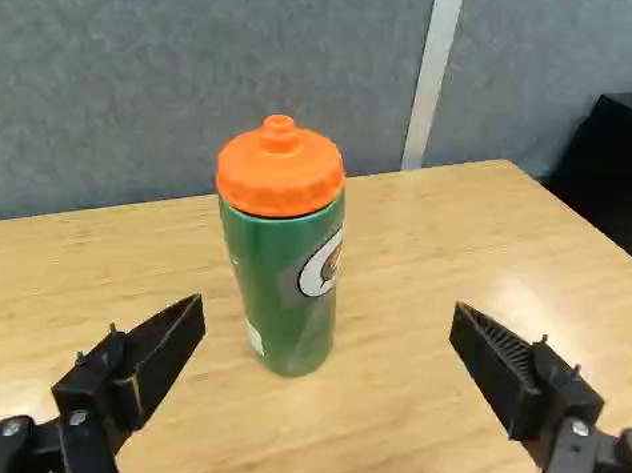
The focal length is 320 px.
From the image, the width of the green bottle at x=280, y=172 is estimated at 6 cm.
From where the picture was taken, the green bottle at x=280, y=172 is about 15 cm away.
